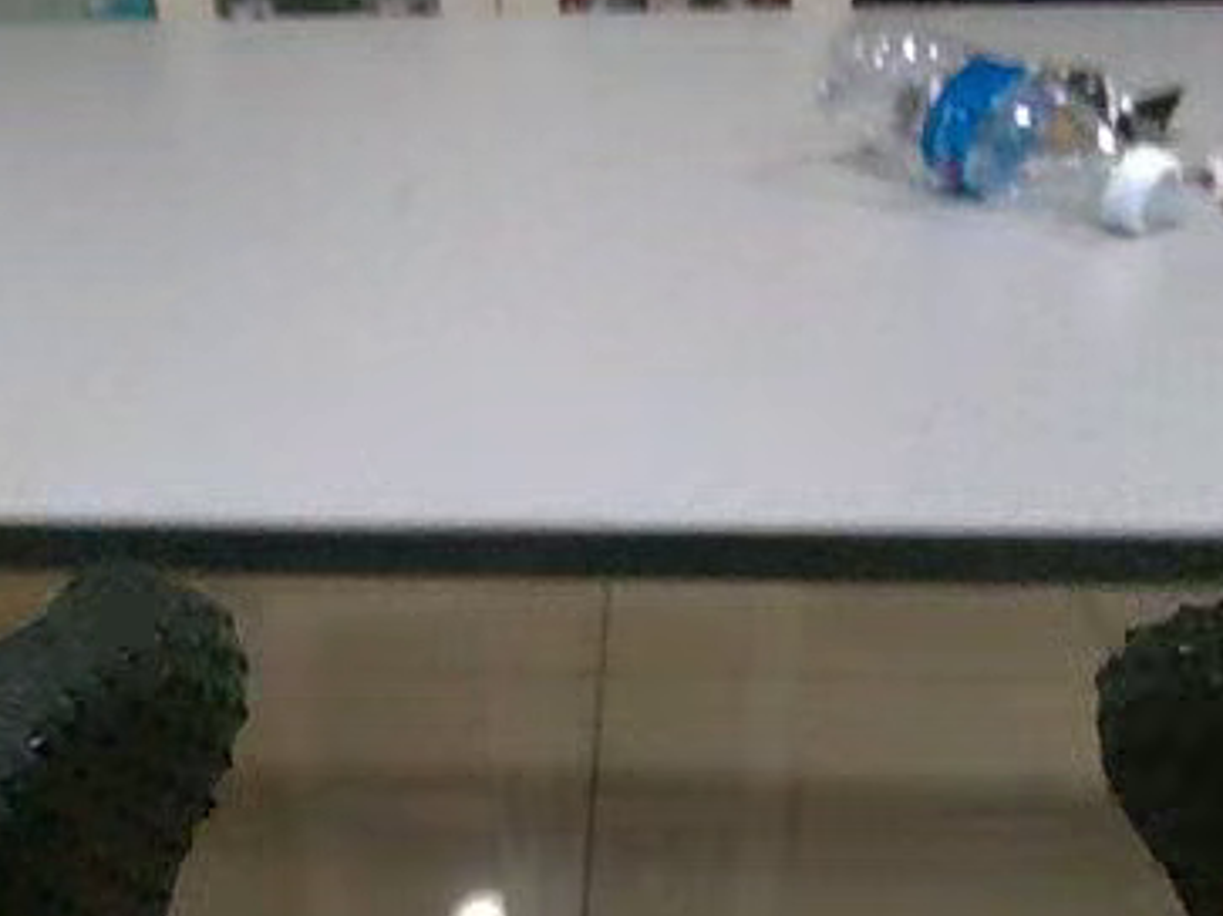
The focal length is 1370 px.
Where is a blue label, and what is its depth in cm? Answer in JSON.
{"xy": [971, 92], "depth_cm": 49.5}
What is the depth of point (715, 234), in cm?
48.1
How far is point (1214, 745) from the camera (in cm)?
8.9
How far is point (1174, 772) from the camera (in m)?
0.094
